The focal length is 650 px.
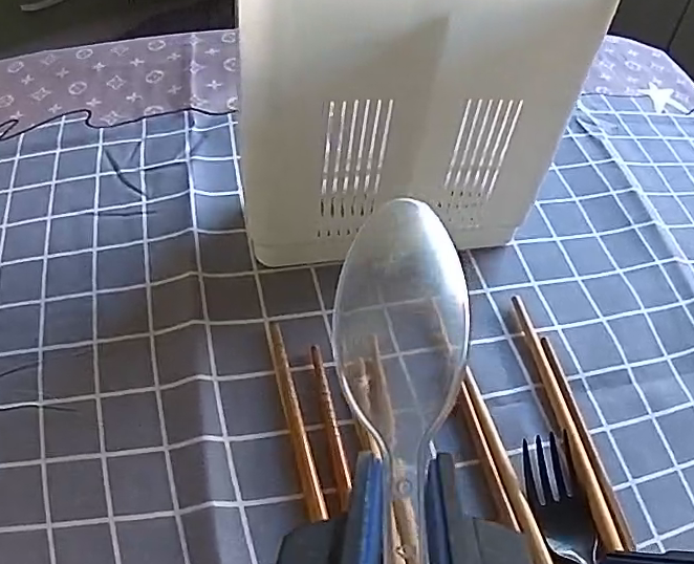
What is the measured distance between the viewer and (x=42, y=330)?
10.60 inches

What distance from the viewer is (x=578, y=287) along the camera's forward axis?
310 millimetres

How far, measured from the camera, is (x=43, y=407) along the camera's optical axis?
246mm

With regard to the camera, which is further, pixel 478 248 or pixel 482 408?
pixel 478 248

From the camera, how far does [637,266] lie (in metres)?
0.32

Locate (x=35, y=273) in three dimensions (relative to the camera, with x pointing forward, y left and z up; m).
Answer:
(0.289, 0.152, 0.006)

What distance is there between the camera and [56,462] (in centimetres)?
23.1

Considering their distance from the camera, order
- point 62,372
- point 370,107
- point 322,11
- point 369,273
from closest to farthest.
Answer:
point 369,273 < point 322,11 < point 370,107 < point 62,372

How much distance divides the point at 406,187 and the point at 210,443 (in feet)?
0.43

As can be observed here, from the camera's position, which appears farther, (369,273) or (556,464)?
(556,464)

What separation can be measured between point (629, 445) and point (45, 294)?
0.901 feet

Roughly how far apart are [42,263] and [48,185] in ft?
0.19

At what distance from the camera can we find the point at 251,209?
0.27 meters

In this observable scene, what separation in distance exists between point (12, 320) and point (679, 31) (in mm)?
896

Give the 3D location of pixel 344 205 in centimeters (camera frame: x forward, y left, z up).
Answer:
(27.4, 0.1, 3.2)

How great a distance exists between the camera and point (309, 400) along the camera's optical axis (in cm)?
25.9

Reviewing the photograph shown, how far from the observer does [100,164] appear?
339 mm
